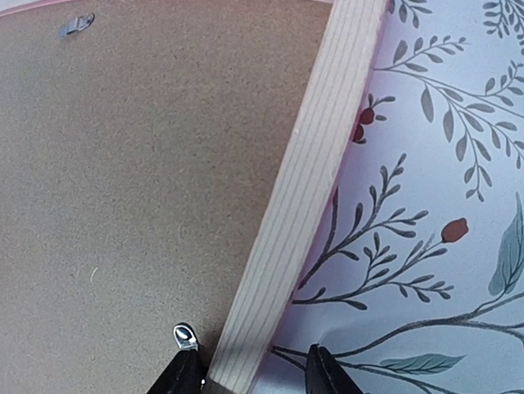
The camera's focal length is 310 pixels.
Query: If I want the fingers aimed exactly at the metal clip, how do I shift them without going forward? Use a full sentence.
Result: To center the metal clip on the tool axis, the gripper moves 2.4 cm left and 0.1 cm up.
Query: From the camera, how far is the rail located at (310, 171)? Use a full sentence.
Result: Relative to the camera, the rail sits at a depth of 8.6 cm.
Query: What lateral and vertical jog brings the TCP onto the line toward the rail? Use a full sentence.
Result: The sideways and vertical offset from the gripper's axis to the rail is 1.6 cm right and 5.9 cm up.
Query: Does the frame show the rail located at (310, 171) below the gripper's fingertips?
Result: No.
